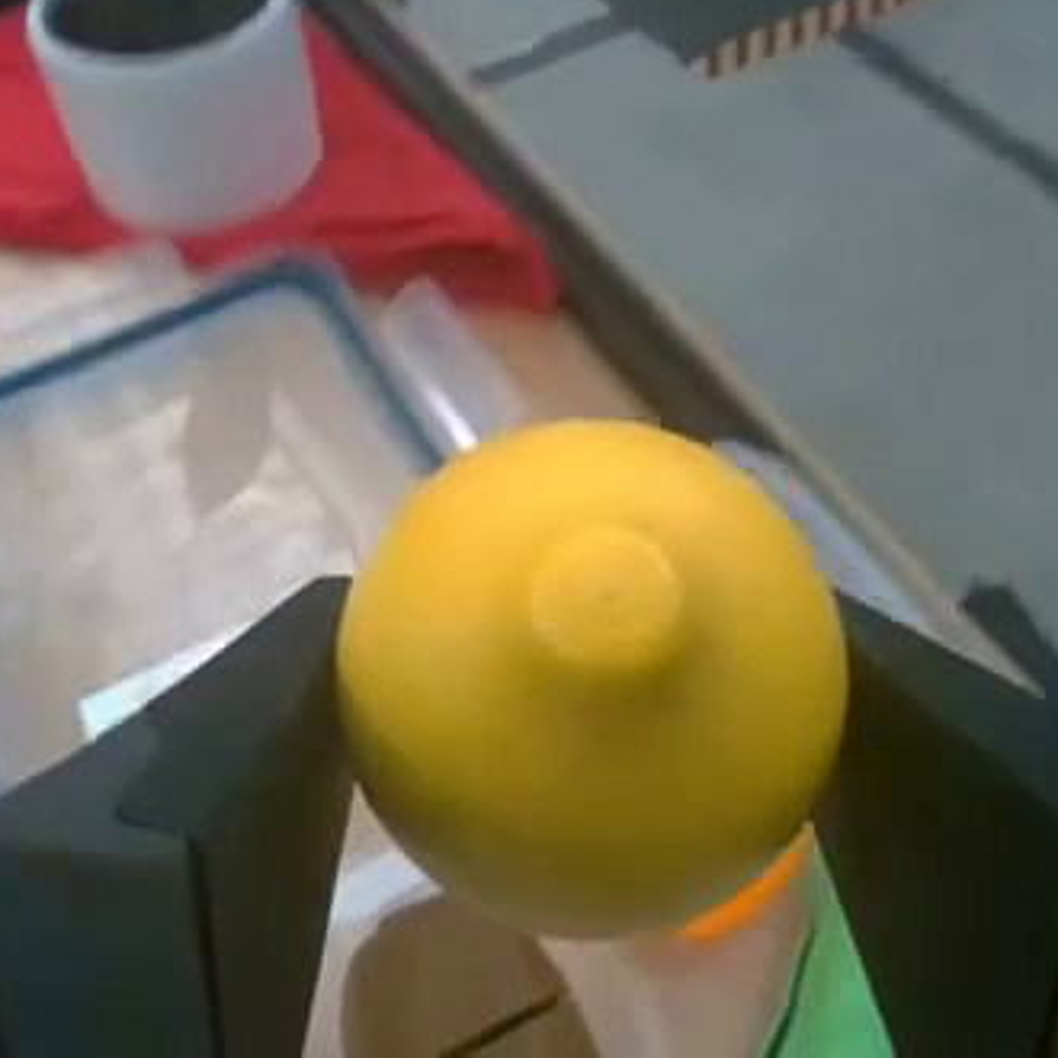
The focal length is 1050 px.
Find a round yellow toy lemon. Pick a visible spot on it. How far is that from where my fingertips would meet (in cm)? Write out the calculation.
Where the fingertips would meet: at (579, 655), depth ≈ 10.9 cm
Round yellow toy lemon: at (591, 642), depth ≈ 7.5 cm
Forward = object depth - fingertip depth = 7.5 - 10.9 = -3.4 cm
Right of the fingertips ≈ -0.2 cm
Down from the fingertips ≈ -0.7 cm
Straight-line distance = sqrt(forward^2 + right^2 + down^2) = sqrt((-3.4)^2 + (-0.2)^2 + (-0.7)^2) = 3.5 cm
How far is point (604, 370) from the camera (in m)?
0.363
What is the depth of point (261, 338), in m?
0.374
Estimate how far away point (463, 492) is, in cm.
9.0
